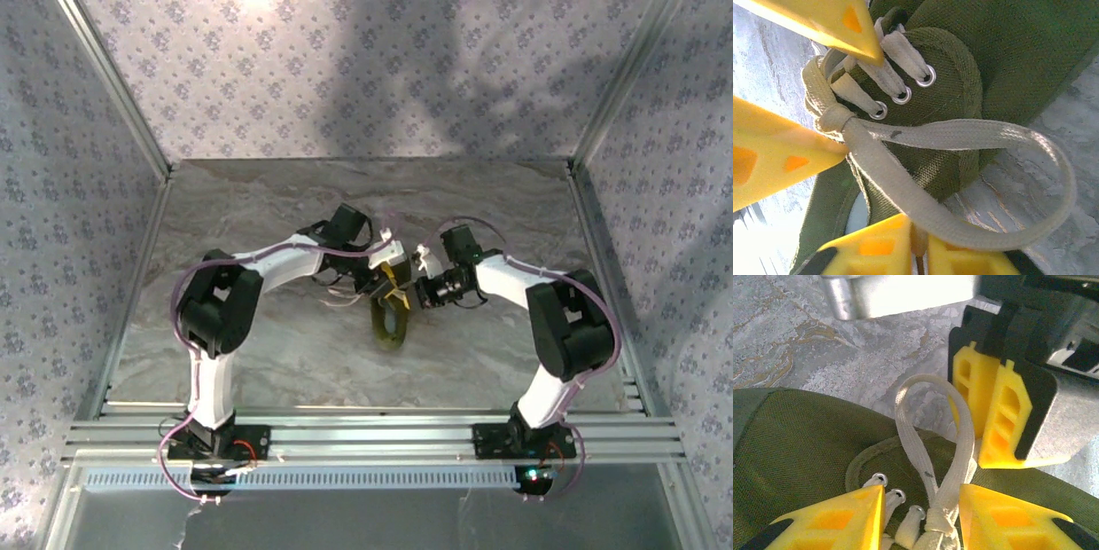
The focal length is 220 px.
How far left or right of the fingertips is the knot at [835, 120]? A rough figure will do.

1 inch left or so.

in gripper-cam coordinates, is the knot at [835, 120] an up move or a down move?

Up.

